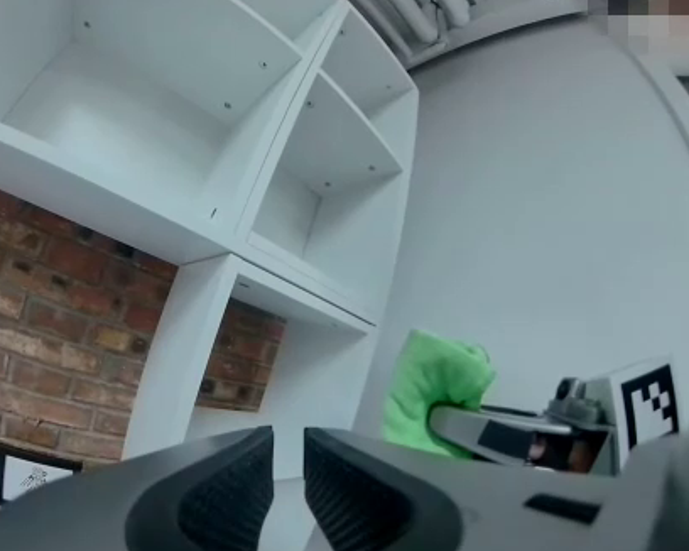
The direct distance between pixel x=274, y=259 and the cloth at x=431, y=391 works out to 21 centimeters.
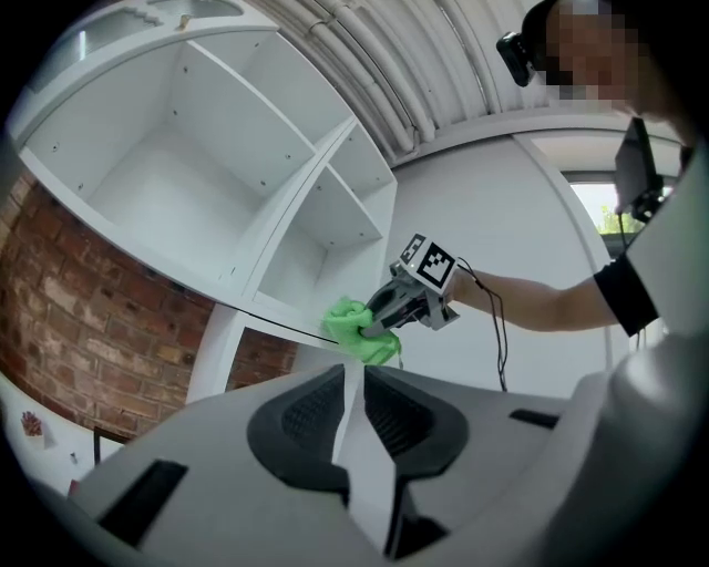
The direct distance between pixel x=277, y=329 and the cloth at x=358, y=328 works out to 12 centimeters.
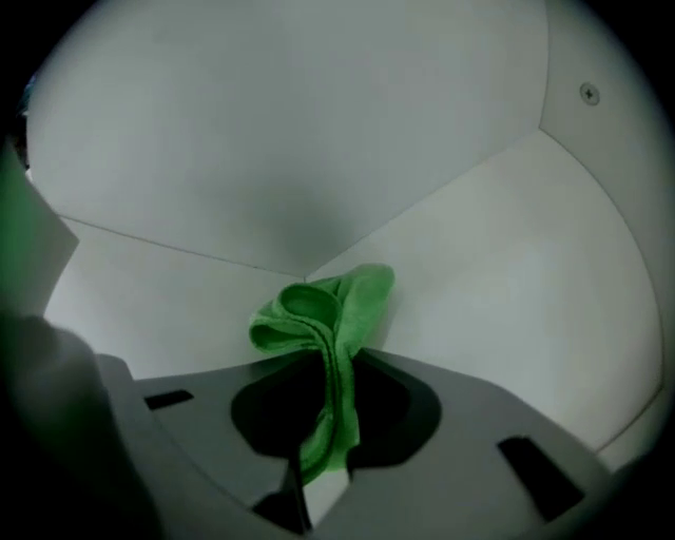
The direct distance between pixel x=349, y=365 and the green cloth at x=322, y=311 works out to 4 centimeters.
